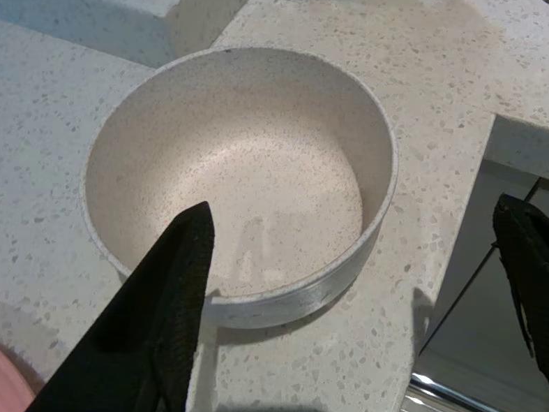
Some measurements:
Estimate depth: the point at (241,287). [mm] ~201mm
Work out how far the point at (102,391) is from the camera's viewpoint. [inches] ~2.7in
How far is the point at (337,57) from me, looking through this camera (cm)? ~28.4cm
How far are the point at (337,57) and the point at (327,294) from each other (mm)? ~170mm
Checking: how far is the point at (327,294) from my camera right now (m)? ~0.172m
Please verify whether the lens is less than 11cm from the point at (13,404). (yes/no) no
